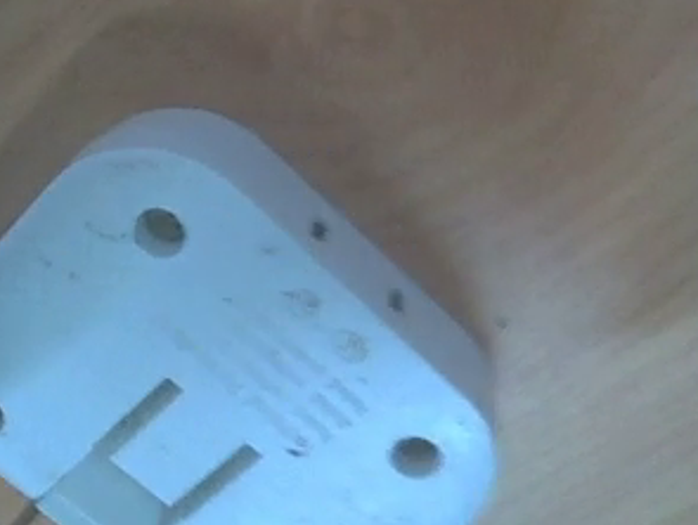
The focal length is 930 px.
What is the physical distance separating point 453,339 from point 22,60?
0.063 m

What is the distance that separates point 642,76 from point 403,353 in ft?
0.136

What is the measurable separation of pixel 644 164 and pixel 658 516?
0.171ft

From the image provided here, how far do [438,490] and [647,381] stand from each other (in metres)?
0.032

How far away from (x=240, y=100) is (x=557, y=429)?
0.060m

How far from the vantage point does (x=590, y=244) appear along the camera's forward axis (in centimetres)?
11.4

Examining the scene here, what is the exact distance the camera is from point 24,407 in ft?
0.373

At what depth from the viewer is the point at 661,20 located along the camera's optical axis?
0.334ft

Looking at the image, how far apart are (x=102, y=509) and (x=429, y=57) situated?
6.9cm

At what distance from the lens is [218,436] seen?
112 mm

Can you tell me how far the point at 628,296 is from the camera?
0.117m

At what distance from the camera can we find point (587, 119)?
0.353ft

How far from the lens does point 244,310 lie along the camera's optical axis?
0.104 metres

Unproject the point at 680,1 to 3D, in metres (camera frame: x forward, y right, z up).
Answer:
(0.101, 0.036, 0.029)

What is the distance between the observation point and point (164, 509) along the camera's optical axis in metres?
0.119

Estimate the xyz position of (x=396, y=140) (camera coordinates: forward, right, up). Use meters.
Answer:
(0.111, 0.006, 0.015)

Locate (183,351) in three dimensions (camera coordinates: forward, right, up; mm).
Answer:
(107, -19, -10)

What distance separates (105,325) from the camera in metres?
0.107
